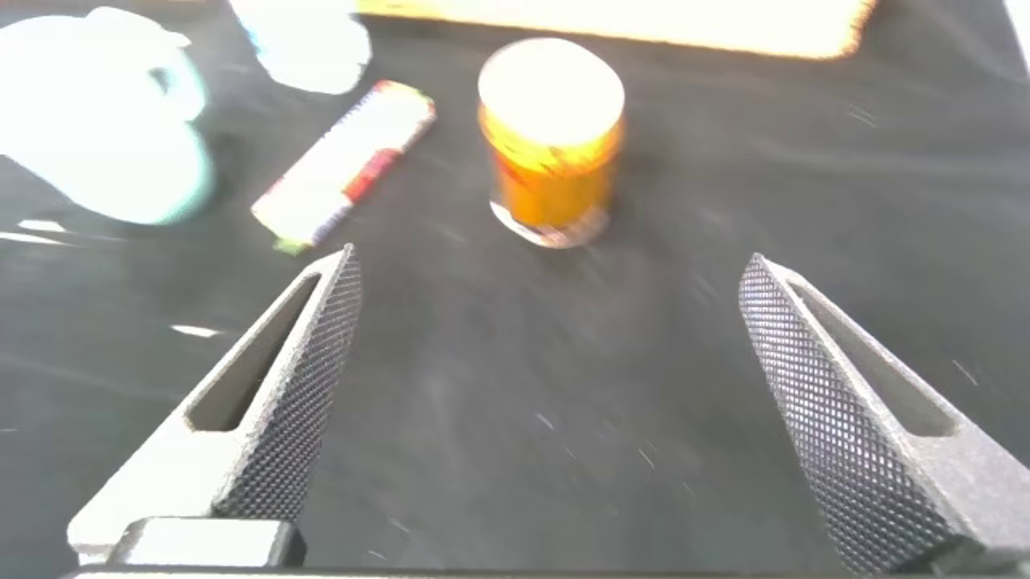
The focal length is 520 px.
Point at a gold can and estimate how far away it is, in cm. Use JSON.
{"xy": [552, 143], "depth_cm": 23.5}
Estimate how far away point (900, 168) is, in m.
0.312
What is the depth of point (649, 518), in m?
0.239
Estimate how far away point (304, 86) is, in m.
0.378
